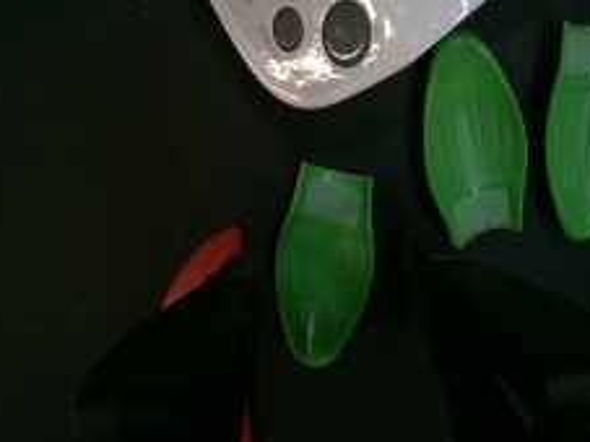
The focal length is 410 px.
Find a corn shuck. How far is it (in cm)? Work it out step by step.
Location: (328, 266)
Opposite edges: (276, 265), (372, 265)
Span in the image = 372 - 276 = 96 px
Physical span: about 3.2 cm
Distance = focal length * physical span / span in the image = 410 * 3.2 / 96 = 13.7 cm
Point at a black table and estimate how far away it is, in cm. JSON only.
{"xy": [87, 162], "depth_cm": 14.0}
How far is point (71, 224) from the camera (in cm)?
14.2
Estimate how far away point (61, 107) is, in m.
0.137
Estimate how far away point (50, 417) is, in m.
0.153
